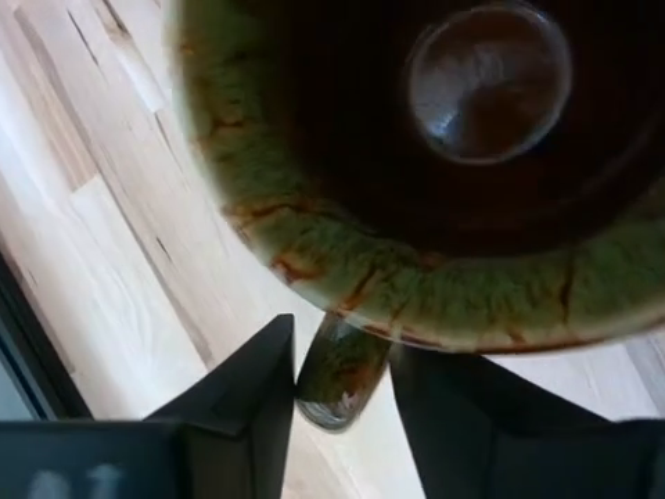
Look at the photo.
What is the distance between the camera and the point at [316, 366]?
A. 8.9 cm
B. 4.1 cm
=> A
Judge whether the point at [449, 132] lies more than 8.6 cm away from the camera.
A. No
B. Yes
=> B
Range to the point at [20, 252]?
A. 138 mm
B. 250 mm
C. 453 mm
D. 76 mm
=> B
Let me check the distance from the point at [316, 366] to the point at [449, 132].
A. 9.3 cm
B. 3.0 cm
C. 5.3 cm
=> A
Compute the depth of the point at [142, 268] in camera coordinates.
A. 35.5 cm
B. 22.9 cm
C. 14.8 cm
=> B
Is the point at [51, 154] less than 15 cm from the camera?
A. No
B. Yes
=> A
